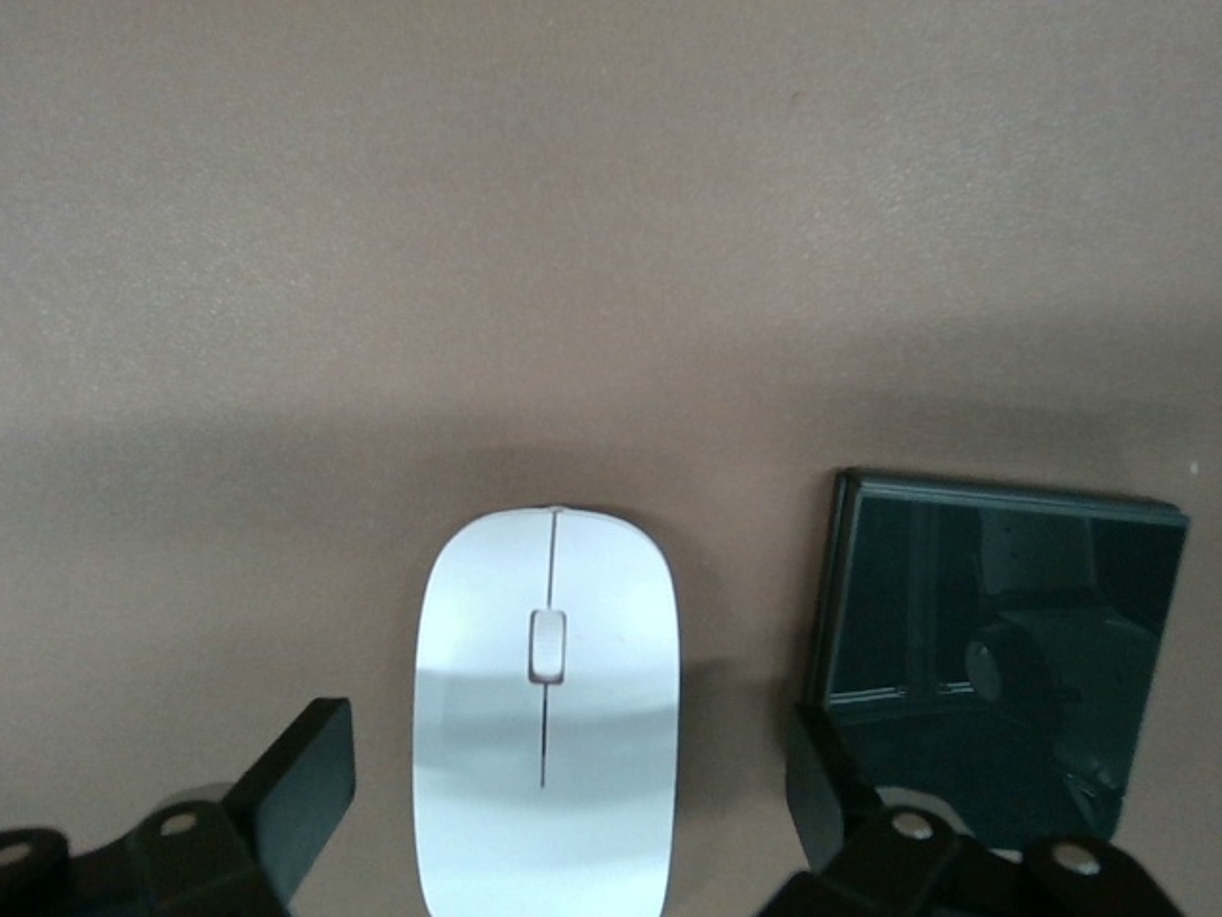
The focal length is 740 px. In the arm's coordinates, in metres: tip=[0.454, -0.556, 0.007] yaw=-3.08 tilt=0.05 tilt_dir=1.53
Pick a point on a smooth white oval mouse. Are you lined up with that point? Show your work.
Smooth white oval mouse: pixel (548, 713)
Where the gripper would land: (570, 746)
Gap right in the picture ≈ -0.003 m
Gap up in the picture ≈ 0.013 m
Picture right, in the arm's axes = (cos(yaw), sin(yaw)) = (cos(-3.08), sin(-3.08)) = (-0.998, -0.062)
Picture up, in the arm's axes = (-sin(yaw), cos(yaw)) = (0.062, -0.998)
Move = gap right · picture right + gap up · picture up = -0.003 · (-0.998, -0.062) + 0.013 · (0.062, -0.998) = (0.004, -0.013) m
Goal = tip + move = (0.454, -0.556) + (0.004, -0.013) = (0.458, -0.569) m
Length of the move = √(0.004² + (-0.013)²) = 0.014 m
Lined up (within 0.02 m)? 0.014 < 0.02, so yes
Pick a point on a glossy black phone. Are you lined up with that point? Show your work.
Glossy black phone: pixel (993, 619)
Where the gripper would land: (570, 746)
Gap right in the picture ≈ 0.092 m
Gap up in the picture ≈ 0.027 m
Picture right, in the arm's axes = (cos(yaw), sin(yaw)) = (cos(-3.08), sin(-3.08)) = (-0.998, -0.062)
Picture up, in the arm's axes = (-sin(yaw), cos(yaw)) = (0.062, -0.998)
Move = gap right · picture right + gap up · picture up = 0.092 · (-0.998, -0.062) + 0.027 · (0.062, -0.998) = (-0.090, -0.033) m
Goal = tip + move = (0.454, -0.556) + (-0.090, -0.033) = (0.364, -0.589) m
Length of the move = √((-0.090)² + (-0.033)²) = 0.096 m
Lined up (within 0.02 m)? 0.096 ≥ 0.02, so no
